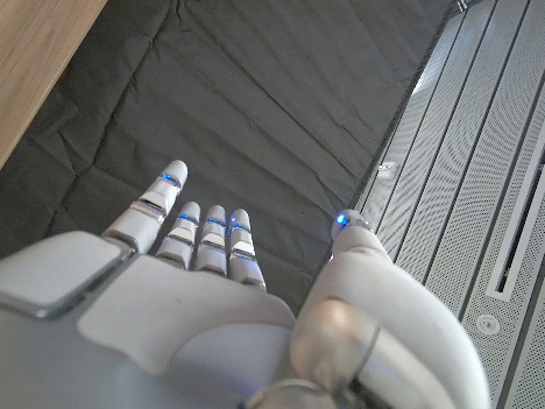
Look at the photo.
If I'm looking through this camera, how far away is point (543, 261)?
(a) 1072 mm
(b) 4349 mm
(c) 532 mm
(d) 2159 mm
a

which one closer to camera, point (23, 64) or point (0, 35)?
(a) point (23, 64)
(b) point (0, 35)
b

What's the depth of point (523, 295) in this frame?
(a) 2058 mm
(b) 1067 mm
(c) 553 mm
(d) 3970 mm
b

